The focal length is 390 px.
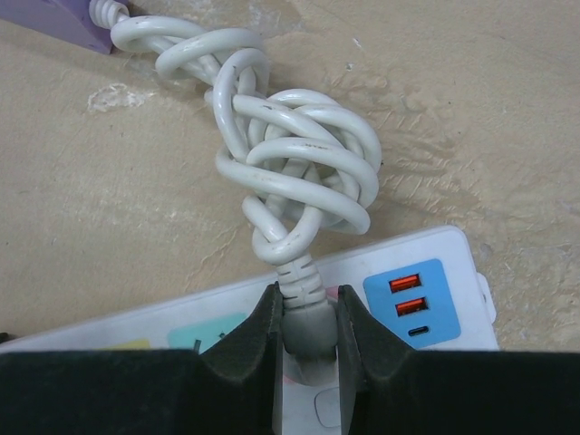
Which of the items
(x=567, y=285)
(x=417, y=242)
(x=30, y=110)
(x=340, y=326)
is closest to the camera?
(x=340, y=326)

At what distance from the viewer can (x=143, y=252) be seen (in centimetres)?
19.9

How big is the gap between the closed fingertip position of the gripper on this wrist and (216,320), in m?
0.045

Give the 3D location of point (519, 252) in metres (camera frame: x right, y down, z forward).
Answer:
(0.114, 0.017, 0.186)

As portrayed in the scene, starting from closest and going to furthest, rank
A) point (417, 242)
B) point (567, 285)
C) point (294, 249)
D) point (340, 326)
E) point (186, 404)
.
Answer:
1. point (186, 404)
2. point (340, 326)
3. point (294, 249)
4. point (417, 242)
5. point (567, 285)

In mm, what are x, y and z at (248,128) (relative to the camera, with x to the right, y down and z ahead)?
(-14, -31, 138)

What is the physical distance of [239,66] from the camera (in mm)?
143

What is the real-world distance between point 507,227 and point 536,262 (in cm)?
2.3

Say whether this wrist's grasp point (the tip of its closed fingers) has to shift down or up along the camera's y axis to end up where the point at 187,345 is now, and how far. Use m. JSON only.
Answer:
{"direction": "down", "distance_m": 0.025}

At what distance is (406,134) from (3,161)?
0.202 metres

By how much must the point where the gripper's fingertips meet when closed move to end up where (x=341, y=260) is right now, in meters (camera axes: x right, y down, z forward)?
(0.012, -0.011, 0.011)

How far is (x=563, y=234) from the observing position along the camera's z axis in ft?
0.606

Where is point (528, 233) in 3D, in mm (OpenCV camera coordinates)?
(119, 8, 186)

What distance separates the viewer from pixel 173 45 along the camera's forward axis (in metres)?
0.158

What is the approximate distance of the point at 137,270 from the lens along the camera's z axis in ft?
0.650

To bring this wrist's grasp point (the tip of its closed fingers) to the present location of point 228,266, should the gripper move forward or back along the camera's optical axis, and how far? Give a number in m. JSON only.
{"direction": "forward", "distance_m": 0.048}

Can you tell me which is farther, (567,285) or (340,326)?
(567,285)

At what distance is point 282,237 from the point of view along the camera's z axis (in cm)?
12.7

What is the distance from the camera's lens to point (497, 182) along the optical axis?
18.9 centimetres

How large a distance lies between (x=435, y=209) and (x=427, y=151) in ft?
0.096

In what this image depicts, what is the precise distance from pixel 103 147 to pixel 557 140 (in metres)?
0.228

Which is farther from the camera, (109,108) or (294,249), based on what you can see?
(109,108)

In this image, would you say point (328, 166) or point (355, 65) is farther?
point (355, 65)

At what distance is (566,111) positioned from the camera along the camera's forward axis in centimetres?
18.8

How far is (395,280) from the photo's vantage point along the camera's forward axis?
157 millimetres

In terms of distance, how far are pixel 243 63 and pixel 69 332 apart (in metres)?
0.132

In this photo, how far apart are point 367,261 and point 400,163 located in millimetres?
61
